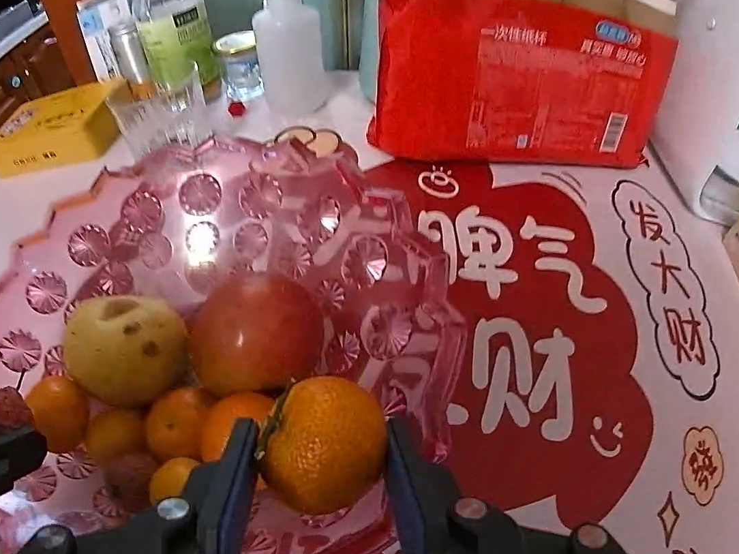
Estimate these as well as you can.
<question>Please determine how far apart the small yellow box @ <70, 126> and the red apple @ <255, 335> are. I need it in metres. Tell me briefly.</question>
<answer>About 0.339 m, straight-line.</answer>
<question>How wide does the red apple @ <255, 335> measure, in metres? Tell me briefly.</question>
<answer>I'd estimate 0.067 m.</answer>
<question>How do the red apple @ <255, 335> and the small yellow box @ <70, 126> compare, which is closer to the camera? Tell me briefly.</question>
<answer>The red apple is closest.</answer>
